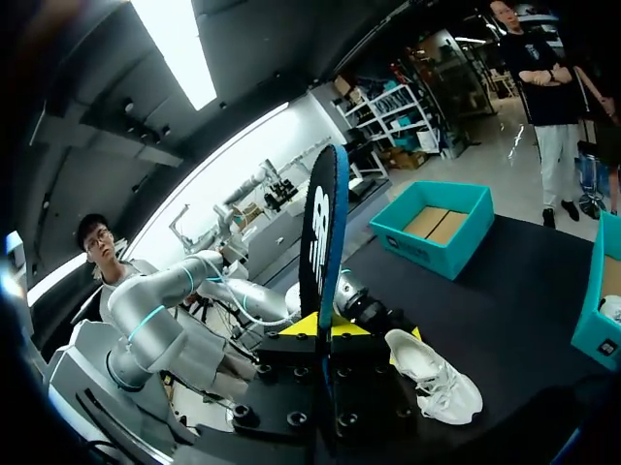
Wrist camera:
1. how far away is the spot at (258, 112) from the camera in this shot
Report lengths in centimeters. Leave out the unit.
395
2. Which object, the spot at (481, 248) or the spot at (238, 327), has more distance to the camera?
spot at (238, 327)
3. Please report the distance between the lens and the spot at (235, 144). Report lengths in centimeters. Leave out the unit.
394
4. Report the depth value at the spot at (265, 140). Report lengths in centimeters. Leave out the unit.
413
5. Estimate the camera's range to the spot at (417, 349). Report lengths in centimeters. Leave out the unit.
37
